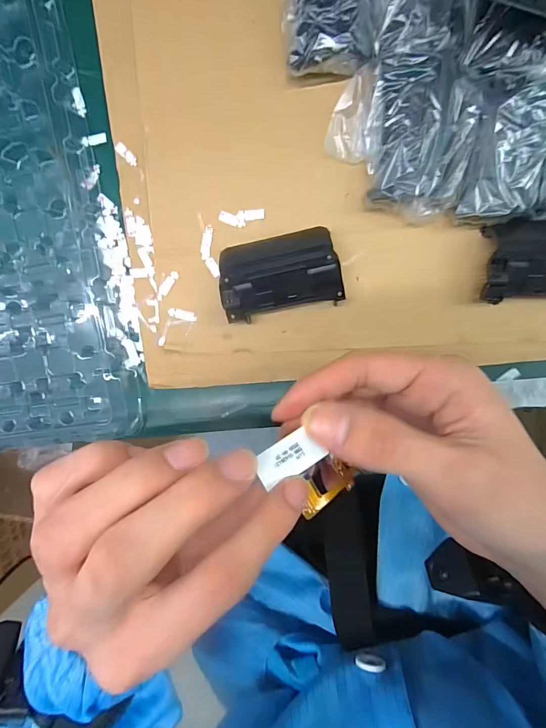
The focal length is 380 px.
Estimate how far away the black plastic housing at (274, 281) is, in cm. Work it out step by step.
Edge pixels: (219, 291), (340, 262)
Actual size: about 7.6 cm
Size in the image = sqrt((340 - 219)^2 + (291 - 262)^2) = 124 px
Distance = focal length * actual size / size in the image = 380 * 7.6 / 124 = 23.3 cm
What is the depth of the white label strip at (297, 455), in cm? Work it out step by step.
Edge pixels: (259, 479), (315, 442)
Actual size: about 2.9 cm
Size in the image = sqrt((315 - 259)^2 + (479 - 442)^2) = 67 px
Distance = focal length * actual size / size in the image = 380 * 2.9 / 67 = 16.4 cm
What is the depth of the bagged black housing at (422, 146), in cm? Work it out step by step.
Edge pixels: (445, 53), (411, 220)
Actual size: about 9.5 cm
Size in the image = sqrt((445 - 411)^2 + (220 - 53)^2) = 170 px
Distance = focal length * actual size / size in the image = 380 * 9.5 / 170 = 21.2 cm
